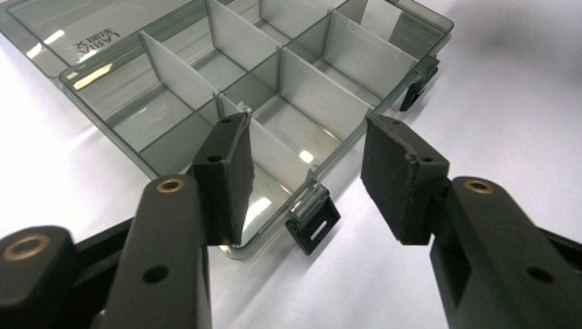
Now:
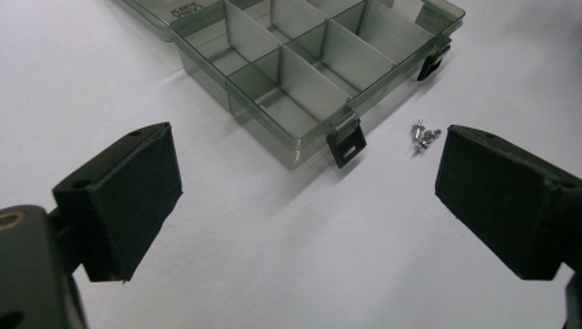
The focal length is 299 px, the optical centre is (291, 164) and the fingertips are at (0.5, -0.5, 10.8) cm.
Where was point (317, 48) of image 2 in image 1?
[272, 82]
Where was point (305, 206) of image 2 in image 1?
[264, 310]
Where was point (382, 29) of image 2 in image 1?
[352, 48]
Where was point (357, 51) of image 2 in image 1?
[321, 85]
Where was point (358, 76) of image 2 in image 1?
[327, 116]
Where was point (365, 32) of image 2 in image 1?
[333, 50]
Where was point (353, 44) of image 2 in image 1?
[315, 78]
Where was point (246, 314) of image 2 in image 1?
out of view
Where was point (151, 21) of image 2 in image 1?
[40, 67]
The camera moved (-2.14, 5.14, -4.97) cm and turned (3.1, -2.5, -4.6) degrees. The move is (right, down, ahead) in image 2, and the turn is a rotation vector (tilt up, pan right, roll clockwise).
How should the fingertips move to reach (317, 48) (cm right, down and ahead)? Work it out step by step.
Match in image 1: (272, 82)
Lens distortion: small
Without the rotation = (272, 82) rotated by (-3.1, 2.5, 4.6) degrees = (291, 99)
Disparity in y = 99 - 48 = 51 px
Pixels from centre = 99 - 164 = -65 px
Depth = (focal length * move down - pixels from centre * move ahead) / disparity = (299 * 5.14 - (-65) * (-4.97)) / 51 = (1536.86 - 323.05) / 51 = 1213.81 / 51 = 23.8 cm
Right of the camera = (x - centre x) * depth / focal length = (317 - 291) * 23.8 / 299 = 2.1 cm
Down from the camera = (y - centre y) * depth / focal length = (48 - 164) * 23.8 / 299 = -9.2 cm
From the fingertips = (right, down, depth) - fingertips = (2.1, -9.2, 23.8) - (0.5, -0.5, 10.8) = (1.6, -8.7, 13.0) cm
If I closed now, would that point be between the fingertips? no
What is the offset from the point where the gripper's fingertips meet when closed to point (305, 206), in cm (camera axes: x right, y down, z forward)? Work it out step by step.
Match in image 1: (264, 310)
Lens distortion: small
Without the rotation = (264, 310) rotated by (-3.1, 2.5, 4.6) degrees = (264, 328)
Disparity in y = 328 - 206 = 122 px
Pixels from centre = 328 - 164 = 164 px
Depth = (focal length * move down - pixels from centre * move ahead) / disparity = (299 * 5.14 - 164 * (-4.97)) / 122 = (1536.86 - (-815.08)) / 122 = 2351.94 / 122 = 19.3 cm
Right of the camera = (x - centre x) * depth / focal length = (305 - 291) * 19.3 / 299 = 0.9 cm
Down from the camera = (y - centre y) * depth / focal length = (206 - 164) * 19.3 / 299 = 2.7 cm
From the fingertips = (right, down, depth) - fingertips = (0.9, 2.7, 19.3) - (0.5, -0.5, 10.8) = (0.4, 3.2, 8.5) cm
If I closed now, would that point be between the fingertips? no
